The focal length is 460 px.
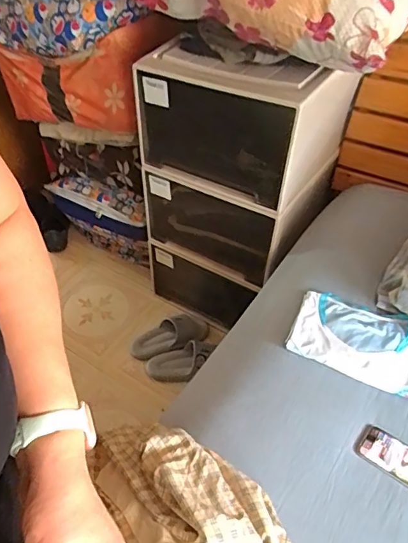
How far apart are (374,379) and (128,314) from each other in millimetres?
950

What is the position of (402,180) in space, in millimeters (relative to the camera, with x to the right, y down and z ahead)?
(532, -240, 1393)

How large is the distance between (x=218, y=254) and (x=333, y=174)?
1.367 ft

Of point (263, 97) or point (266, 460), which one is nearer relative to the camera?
point (266, 460)

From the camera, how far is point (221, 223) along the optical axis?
1.34 metres

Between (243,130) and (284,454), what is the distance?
2.338 feet

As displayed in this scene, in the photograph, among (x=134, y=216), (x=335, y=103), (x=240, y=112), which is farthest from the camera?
(x=134, y=216)

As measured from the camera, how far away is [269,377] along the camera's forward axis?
95.8 cm

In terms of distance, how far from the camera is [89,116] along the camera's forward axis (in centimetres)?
146.2

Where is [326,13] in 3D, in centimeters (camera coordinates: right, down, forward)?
(20.9, -45.4, 91.3)

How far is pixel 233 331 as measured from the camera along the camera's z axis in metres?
1.11

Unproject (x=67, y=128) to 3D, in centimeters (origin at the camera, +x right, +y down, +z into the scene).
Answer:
(-47.1, -47.8, 156.4)

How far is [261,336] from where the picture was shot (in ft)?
3.42

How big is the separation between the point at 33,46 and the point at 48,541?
1443 mm

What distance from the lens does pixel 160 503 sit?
2.411 feet

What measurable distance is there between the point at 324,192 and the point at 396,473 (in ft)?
2.98

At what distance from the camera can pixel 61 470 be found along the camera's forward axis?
11.45 inches

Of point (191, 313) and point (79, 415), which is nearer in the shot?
point (79, 415)

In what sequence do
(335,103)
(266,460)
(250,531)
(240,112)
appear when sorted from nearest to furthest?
(250,531) → (266,460) → (240,112) → (335,103)

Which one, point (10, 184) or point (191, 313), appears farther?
point (191, 313)

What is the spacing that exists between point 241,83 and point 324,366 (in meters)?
0.62

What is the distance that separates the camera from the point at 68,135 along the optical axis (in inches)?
62.18

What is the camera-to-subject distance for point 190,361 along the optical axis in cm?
150.2
